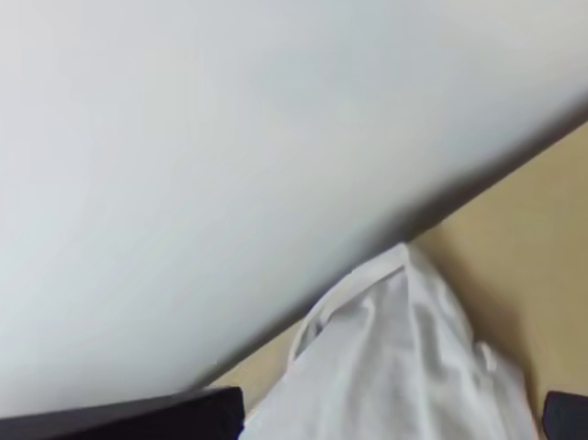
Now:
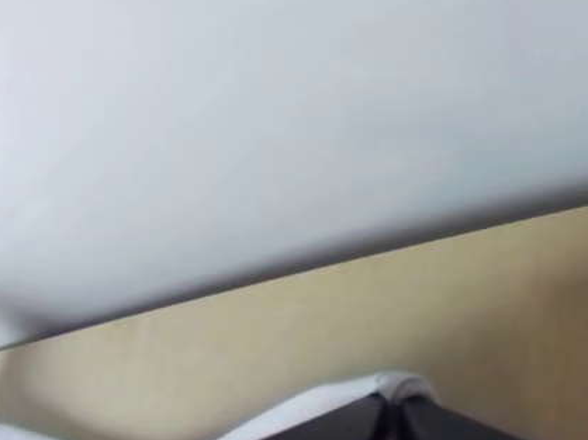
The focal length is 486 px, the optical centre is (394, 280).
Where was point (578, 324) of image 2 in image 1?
[452, 283]
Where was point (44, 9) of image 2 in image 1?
[123, 231]
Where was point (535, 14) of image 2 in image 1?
[377, 146]
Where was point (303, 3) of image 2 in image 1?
[267, 187]
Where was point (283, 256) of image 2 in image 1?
[290, 308]
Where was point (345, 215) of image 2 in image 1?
[318, 272]
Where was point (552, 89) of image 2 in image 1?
[399, 172]
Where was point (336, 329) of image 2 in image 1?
[342, 333]
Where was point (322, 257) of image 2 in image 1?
[313, 299]
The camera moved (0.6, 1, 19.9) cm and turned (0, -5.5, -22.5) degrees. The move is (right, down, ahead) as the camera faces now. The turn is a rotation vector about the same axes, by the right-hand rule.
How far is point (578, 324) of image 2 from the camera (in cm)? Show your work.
Same point in image 1: (452, 283)
Lens distortion: too large to triangulate
Depth ≈ 17.5 cm
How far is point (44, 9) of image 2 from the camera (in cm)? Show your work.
Same point in image 1: (123, 231)
Lens distortion: too large to triangulate
Depth ≈ 14.2 cm
